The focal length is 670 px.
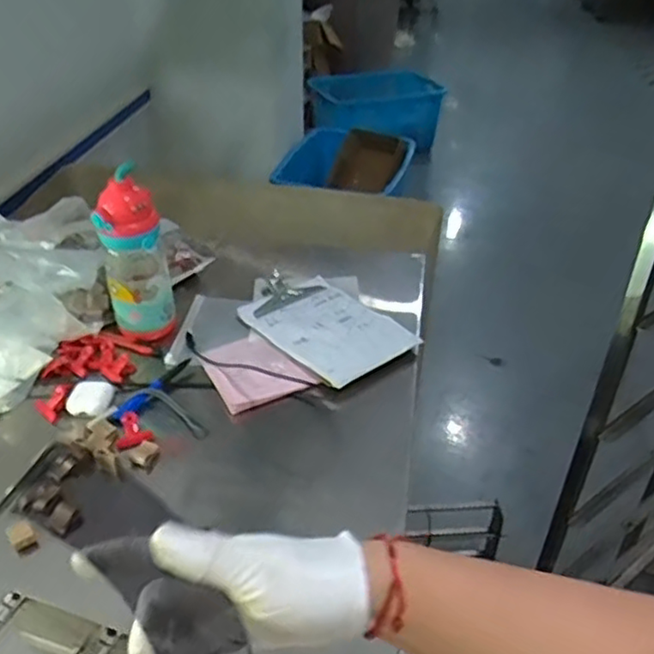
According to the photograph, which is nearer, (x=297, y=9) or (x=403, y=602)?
(x=403, y=602)

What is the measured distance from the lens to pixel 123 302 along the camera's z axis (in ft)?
2.679

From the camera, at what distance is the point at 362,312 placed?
0.871 meters

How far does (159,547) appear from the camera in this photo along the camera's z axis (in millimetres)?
323

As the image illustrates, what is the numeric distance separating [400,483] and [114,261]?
42.2 cm

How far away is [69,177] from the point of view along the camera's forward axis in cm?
169.8

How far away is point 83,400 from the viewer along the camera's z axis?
0.741 meters

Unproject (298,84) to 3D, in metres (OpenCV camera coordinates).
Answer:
(-0.112, -0.944, 2.601)

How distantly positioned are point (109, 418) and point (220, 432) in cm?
11.9

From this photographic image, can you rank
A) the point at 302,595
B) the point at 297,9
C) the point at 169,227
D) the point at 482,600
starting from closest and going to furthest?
the point at 302,595 < the point at 482,600 < the point at 169,227 < the point at 297,9

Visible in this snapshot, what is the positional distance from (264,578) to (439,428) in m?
1.687

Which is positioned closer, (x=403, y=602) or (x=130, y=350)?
(x=403, y=602)

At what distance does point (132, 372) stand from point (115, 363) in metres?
0.023

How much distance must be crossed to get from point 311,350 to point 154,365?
19.6 centimetres

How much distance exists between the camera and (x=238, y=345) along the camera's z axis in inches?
33.34

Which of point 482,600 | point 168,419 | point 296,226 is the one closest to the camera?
point 482,600

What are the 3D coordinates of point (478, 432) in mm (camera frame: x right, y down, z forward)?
(453, 315, 1999)

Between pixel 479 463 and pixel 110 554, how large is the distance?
1709mm

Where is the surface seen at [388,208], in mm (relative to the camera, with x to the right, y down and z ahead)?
(143, -275, 1558)

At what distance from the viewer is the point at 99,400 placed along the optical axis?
0.739m

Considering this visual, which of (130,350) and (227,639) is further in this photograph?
(130,350)

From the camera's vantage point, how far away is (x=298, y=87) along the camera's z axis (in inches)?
102.47

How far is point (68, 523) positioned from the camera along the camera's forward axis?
1.989ft
